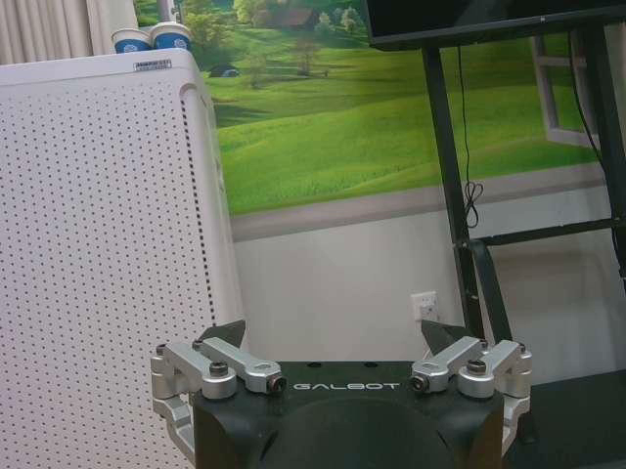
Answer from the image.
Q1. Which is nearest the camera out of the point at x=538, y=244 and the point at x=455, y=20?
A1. I'd say the point at x=455, y=20.

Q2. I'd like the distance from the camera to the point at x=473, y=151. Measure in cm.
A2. 130 cm or so.

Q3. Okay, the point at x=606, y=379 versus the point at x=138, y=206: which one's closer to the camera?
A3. It's the point at x=138, y=206.

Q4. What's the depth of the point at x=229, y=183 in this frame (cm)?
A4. The point at x=229, y=183 sits about 122 cm away.

